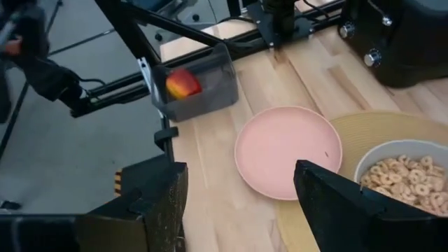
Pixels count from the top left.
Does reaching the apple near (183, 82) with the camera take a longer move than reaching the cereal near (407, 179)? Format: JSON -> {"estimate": "yes"}
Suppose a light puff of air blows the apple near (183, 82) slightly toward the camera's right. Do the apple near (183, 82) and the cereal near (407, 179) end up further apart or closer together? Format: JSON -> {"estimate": "closer together"}
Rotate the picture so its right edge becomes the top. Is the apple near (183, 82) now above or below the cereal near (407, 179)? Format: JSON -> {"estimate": "below"}
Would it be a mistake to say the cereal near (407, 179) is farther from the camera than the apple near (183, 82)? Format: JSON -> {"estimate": "yes"}
